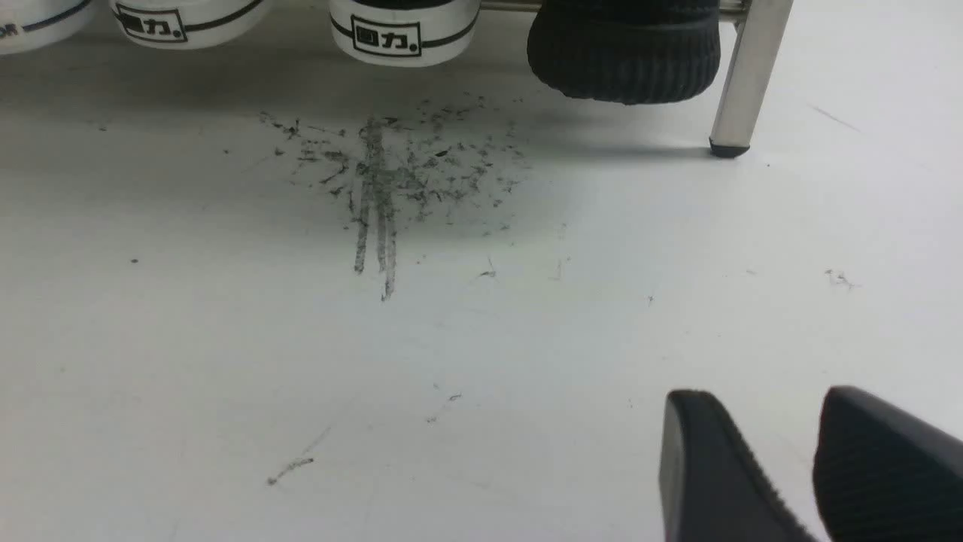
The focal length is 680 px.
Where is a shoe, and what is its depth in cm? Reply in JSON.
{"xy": [393, 32], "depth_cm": 29.1}
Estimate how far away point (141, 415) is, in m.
0.25
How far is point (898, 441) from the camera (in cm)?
9.9
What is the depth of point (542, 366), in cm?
26.9
